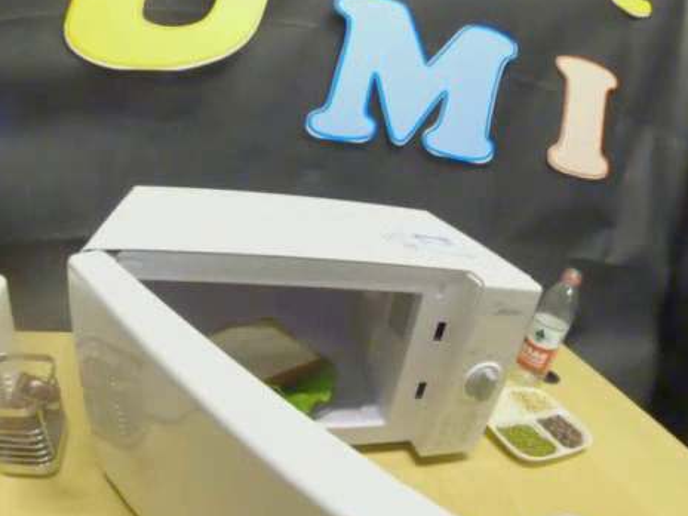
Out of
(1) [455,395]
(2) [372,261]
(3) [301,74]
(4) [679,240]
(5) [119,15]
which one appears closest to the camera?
(2) [372,261]

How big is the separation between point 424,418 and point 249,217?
0.333 metres

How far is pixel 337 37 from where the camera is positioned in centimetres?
71.4

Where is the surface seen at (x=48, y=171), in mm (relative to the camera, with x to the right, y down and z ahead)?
(-433, -165, 597)

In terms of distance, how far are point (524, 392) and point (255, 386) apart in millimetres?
638

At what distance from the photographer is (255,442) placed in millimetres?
173

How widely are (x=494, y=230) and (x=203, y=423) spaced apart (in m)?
0.845

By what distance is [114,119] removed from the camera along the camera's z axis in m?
0.620

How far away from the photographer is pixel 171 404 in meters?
0.220

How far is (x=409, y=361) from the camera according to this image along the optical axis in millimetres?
502

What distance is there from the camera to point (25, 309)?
642 millimetres

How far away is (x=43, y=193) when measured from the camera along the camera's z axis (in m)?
0.603

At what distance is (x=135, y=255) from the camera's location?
36.7cm

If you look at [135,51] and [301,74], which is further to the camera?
[301,74]

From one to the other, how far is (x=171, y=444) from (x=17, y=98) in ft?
2.080

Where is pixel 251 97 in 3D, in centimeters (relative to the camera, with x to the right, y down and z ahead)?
(-14.4, -28.9, 69.6)

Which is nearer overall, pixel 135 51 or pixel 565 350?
pixel 135 51

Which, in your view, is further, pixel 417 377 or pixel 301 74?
pixel 301 74

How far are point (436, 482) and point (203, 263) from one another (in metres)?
0.385

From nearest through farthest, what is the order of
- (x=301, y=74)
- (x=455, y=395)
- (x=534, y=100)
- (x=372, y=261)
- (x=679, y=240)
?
(x=372, y=261) → (x=455, y=395) → (x=301, y=74) → (x=534, y=100) → (x=679, y=240)

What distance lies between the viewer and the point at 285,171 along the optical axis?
75.7 centimetres

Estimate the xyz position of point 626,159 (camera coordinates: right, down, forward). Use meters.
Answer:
(0.665, -0.300, 0.982)

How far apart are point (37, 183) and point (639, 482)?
102.8 cm
